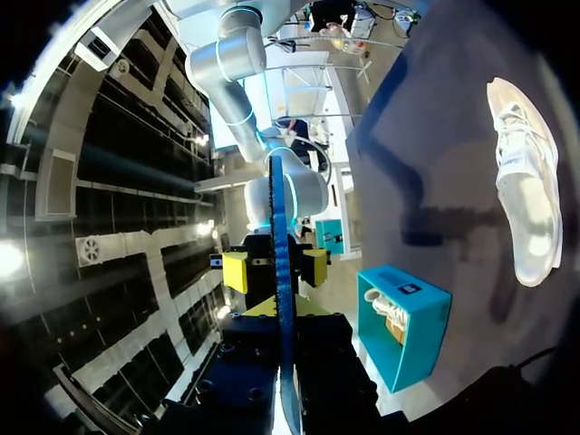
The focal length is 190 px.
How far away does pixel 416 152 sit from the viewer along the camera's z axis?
413 mm

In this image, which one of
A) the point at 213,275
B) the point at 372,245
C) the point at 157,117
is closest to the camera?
the point at 372,245

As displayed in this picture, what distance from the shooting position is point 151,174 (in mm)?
4785

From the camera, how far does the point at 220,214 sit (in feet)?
26.278

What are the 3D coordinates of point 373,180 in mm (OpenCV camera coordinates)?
(355, -171, 728)

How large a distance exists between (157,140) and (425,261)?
277.24 inches

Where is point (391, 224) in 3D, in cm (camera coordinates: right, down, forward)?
(37.4, 0.9, 62.8)

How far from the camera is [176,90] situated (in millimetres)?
4950

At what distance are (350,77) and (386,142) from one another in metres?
2.439

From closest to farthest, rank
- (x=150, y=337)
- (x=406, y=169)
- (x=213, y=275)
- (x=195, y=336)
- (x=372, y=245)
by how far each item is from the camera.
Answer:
(x=406, y=169), (x=372, y=245), (x=150, y=337), (x=195, y=336), (x=213, y=275)

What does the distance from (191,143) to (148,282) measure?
17.841ft

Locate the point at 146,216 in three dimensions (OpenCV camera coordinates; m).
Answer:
(-4.329, -0.177, 4.683)

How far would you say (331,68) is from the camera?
244.6cm

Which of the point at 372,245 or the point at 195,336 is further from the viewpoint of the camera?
the point at 195,336

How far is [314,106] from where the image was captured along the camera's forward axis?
3.877m

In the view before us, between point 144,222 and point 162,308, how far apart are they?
2843mm

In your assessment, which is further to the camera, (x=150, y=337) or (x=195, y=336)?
(x=195, y=336)

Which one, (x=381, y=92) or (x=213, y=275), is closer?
(x=381, y=92)

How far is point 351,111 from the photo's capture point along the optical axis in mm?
2447

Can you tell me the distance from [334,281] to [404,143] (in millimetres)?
5124

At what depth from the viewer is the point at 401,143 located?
0.471 m

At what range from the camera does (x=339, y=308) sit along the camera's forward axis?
15.785 feet

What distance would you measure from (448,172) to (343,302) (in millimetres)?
4822
